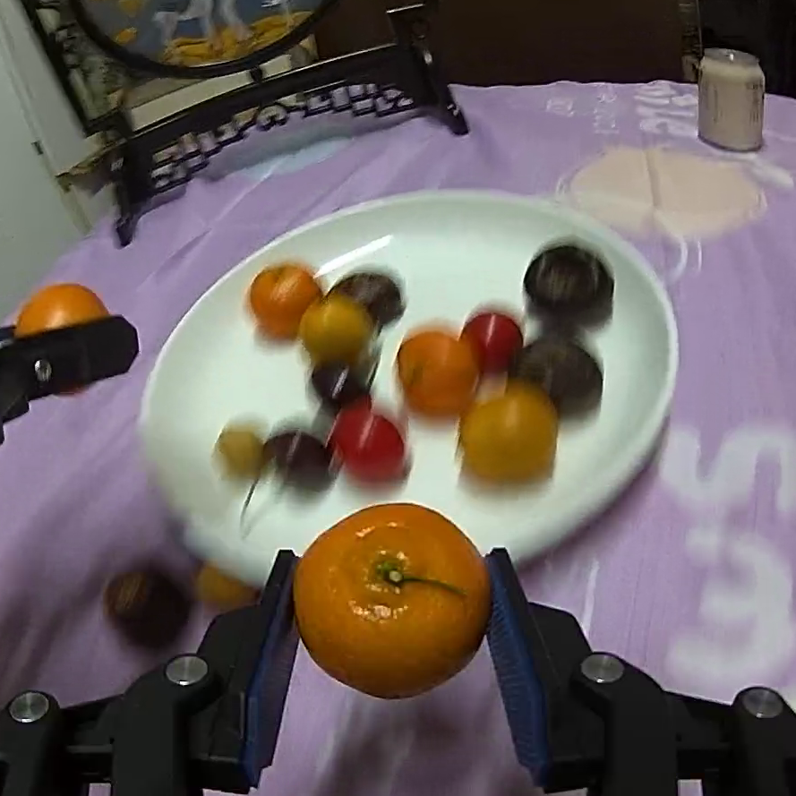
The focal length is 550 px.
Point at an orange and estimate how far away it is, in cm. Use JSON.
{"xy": [391, 586], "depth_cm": 9.5}
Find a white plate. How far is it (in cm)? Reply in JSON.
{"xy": [460, 252], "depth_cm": 32.0}
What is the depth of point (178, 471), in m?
0.230
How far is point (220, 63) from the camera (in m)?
0.459
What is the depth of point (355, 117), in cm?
54.6
